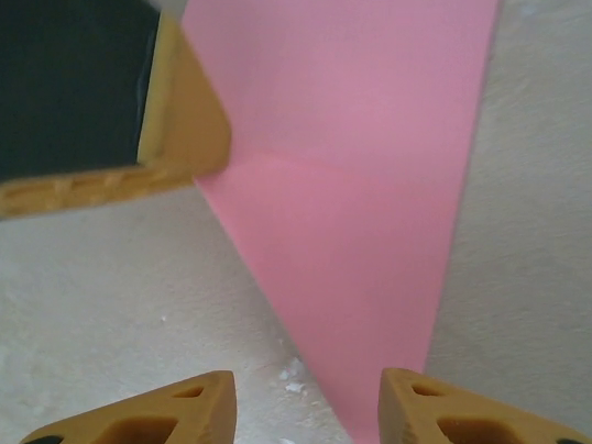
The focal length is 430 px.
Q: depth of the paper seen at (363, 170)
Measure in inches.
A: Approximately 5.8 inches.
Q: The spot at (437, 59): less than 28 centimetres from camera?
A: Yes.
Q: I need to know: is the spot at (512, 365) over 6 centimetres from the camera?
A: Yes.
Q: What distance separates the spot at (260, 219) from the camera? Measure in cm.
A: Approximately 15.3 centimetres.
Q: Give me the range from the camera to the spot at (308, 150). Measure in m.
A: Approximately 0.153 metres.
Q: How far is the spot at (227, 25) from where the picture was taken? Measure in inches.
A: Approximately 6.7 inches.
